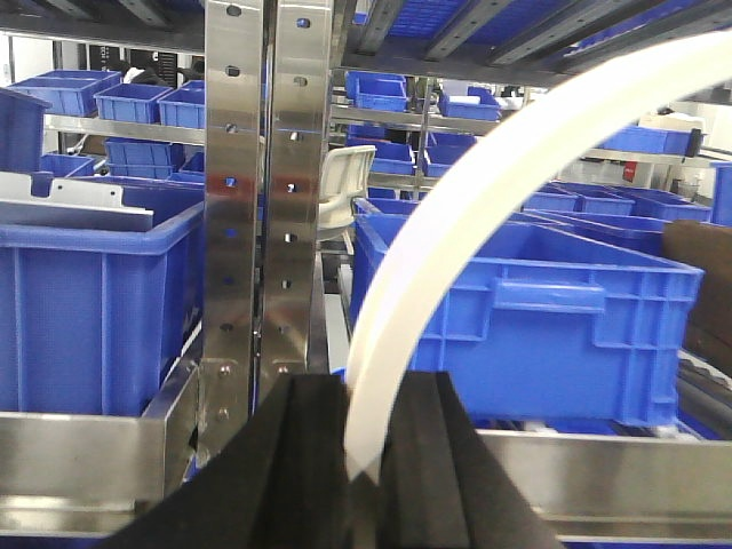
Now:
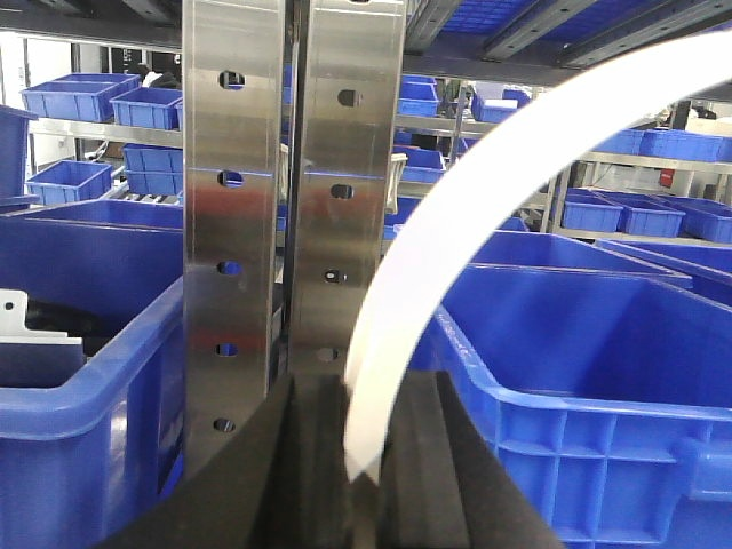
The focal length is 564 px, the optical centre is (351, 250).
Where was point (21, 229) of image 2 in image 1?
hidden
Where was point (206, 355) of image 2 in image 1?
[216, 236]
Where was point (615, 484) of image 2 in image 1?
[457, 306]
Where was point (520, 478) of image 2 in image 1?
hidden
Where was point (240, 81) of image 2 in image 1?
[237, 74]
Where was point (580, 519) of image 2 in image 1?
[437, 328]
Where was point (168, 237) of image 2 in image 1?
[173, 194]
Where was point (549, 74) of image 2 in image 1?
[480, 72]
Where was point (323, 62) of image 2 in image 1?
[284, 60]
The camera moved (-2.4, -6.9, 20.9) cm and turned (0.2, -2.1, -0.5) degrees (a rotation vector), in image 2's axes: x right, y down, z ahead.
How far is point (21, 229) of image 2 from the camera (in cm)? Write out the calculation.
Match in image 1: hidden, so can't triangulate
Depth by eye ≈ 70.8 cm
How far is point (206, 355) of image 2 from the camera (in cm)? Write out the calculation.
Match in image 1: (216, 236)
Lens distortion: small
Without the rotation = (216, 236) rotated by (-0.2, 2.1, 0.5) degrees = (238, 237)
Parallax in y = 237 - 355 = -118 px
Pixels from centre = 237 - 250 = -13 px
Depth = (focal length · move down - pixels from centre · move ahead) / parallax = (564 · (-6.9) - (-13) · 20.9) / (-118) = (-3891.6 - (-271.7)) / (-118) = -3619.9 / (-118) = 30.7 cm
